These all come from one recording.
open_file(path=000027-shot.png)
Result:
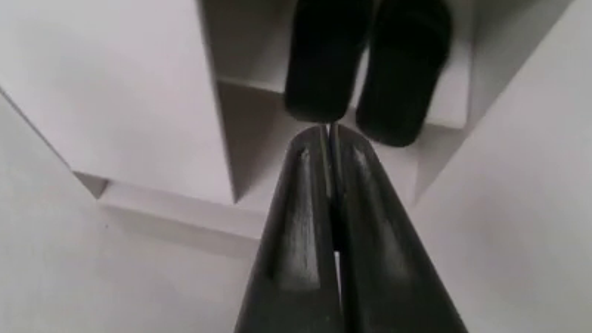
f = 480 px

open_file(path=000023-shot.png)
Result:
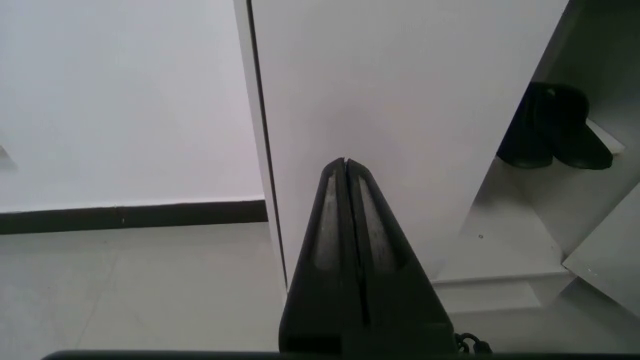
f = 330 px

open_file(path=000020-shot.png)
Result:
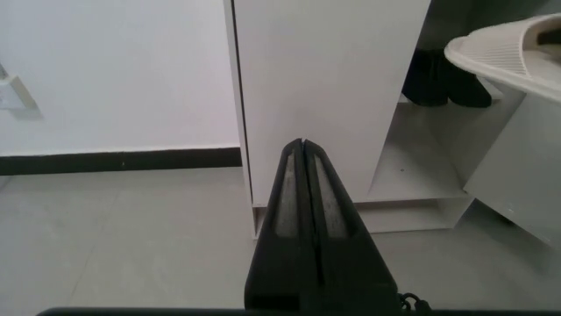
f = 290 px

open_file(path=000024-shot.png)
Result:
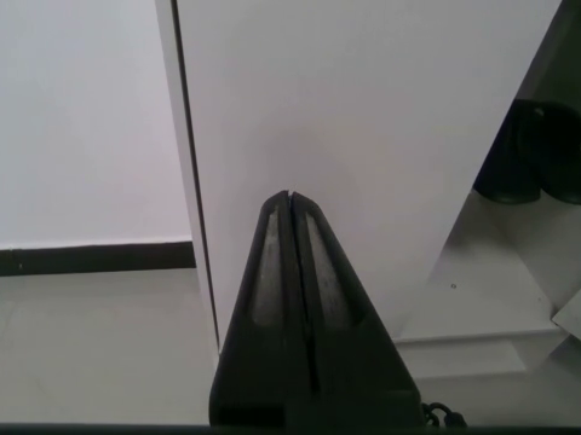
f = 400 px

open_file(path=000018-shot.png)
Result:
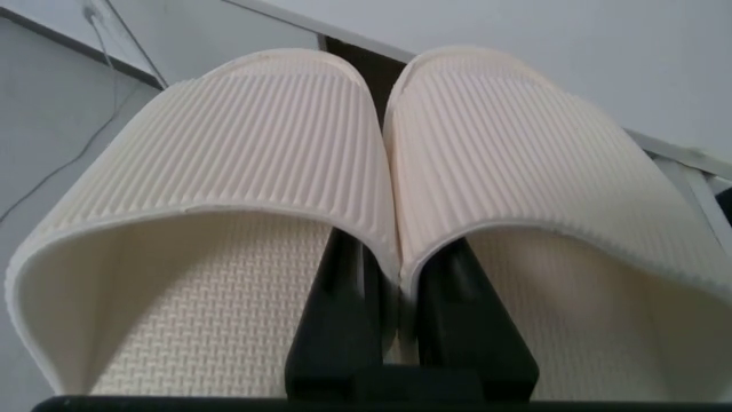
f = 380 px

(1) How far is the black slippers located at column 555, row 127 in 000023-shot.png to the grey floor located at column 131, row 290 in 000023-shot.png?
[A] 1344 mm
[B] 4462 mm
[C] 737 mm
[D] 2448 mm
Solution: C
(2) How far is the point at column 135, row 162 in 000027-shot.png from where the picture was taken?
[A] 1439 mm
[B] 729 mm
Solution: B
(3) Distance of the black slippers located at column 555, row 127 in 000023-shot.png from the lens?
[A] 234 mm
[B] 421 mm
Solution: B
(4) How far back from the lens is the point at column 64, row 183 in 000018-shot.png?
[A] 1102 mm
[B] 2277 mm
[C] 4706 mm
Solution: A
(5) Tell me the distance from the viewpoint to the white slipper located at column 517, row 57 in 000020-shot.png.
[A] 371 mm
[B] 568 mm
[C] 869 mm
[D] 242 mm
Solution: D
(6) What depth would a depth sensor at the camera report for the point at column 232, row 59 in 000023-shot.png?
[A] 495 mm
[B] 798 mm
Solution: A
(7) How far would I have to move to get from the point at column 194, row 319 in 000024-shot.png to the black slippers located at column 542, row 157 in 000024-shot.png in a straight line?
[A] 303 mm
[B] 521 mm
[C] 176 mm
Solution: B
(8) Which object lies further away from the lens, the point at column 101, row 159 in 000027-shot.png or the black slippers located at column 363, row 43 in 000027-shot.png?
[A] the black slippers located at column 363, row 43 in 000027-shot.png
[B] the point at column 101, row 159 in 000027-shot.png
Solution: B
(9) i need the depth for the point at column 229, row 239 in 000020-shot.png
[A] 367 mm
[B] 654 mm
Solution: B
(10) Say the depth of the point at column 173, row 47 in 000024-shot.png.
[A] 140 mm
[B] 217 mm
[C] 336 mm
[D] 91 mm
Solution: B
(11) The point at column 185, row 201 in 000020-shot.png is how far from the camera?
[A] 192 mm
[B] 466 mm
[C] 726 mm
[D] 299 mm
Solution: C
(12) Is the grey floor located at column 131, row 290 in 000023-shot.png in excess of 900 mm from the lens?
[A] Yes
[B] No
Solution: B
